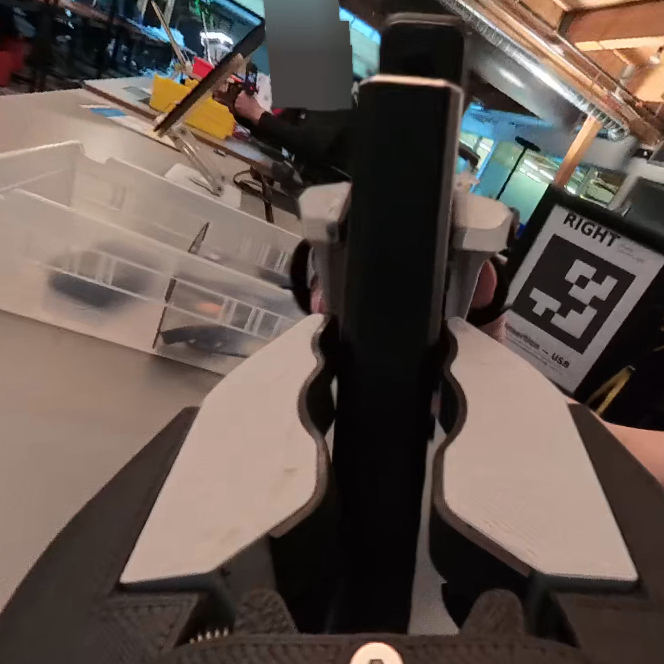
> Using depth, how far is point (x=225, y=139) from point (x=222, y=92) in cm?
Estimated: 44.8 cm.
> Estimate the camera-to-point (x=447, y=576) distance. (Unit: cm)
I'd estimate 7.1 cm.
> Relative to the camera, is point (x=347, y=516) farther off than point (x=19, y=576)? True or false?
false
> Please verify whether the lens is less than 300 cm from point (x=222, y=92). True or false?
true
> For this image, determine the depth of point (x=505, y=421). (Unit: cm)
Point (x=505, y=421) sits about 8.4 cm away.
